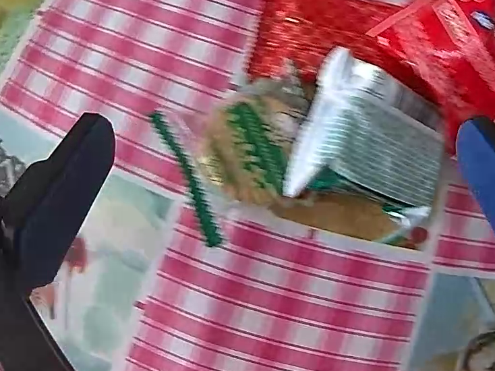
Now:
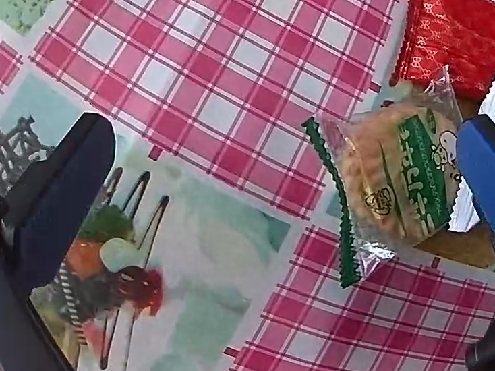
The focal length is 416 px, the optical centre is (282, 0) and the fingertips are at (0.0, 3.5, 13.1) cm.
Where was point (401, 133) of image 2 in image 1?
[228, 117]
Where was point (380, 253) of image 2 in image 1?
[236, 219]
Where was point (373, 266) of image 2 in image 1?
[230, 229]
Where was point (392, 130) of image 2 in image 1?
[221, 115]
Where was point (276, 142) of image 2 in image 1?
[156, 137]
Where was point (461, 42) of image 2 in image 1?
[310, 37]
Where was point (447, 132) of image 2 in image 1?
[281, 113]
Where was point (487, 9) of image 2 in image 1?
[344, 3]
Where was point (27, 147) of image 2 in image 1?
out of view
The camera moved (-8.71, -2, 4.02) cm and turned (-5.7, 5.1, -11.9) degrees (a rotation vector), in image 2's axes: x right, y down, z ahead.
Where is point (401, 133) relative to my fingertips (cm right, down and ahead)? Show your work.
Match in image 1: (228, 117)
Lens distortion: noticeable, but triangulation still works here
With the camera's turn undone = (228, 117) rotated by (5.7, -5.1, 11.9) degrees = (173, 58)
Disparity in x = 173 - 401 = -228 px
Pixels from centre = 173 - 282 = -109 px
Depth = (focal length * move right - pixels from centre * move ahead) / disparity = (416 * (-8.71) - (-109) * 4.02) / (-228) = (-3623.36 - (-438.18)) / (-228) = -3185.18 / (-228) = 14.0 cm
Right of the camera ≈ 4.2 cm
Down from the camera ≈ 4.8 cm
Offset = (right, down, depth) - fingertips = (4.2, 4.8, 14.0) - (0.0, 3.5, 13.1) = (4.2, 1.3, 0.9) cm
Between the fingers? maybe
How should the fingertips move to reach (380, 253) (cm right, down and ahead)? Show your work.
Match in image 1: (236, 219)
Lens distortion: too large to triangulate
Estimated depth ≈ 12.2 cm
Right of the camera ≈ 3.4 cm
Down from the camera ≈ 8.8 cm
Offset = (right, down, depth) - fingertips = (3.4, 8.8, 12.2) - (0.0, 3.5, 13.1) = (3.4, 5.3, -0.9) cm
Between the fingers? no
